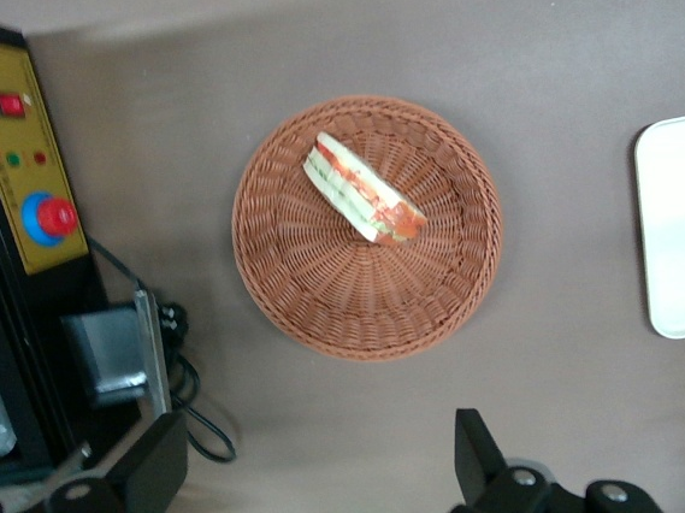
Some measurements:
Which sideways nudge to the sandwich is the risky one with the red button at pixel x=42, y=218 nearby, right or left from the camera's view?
Left.

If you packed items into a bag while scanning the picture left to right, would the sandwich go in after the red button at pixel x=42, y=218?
Yes.

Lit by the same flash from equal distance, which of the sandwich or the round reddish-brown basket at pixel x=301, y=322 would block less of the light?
The sandwich.

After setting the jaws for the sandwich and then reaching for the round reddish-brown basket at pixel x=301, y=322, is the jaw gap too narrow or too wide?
Too narrow.

